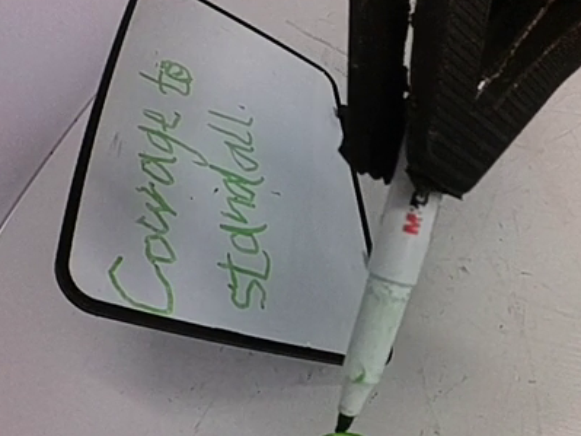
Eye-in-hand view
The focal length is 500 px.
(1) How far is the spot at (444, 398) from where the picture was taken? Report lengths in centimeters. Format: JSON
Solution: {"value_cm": 29.7}
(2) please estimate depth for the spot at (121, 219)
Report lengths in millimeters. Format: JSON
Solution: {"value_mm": 229}
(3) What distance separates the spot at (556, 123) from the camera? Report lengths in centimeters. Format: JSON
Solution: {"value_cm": 39.4}
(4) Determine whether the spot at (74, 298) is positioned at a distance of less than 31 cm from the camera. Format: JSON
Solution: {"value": true}
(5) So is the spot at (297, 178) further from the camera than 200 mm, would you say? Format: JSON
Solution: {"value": true}
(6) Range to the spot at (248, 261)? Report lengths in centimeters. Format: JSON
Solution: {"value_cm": 26.8}
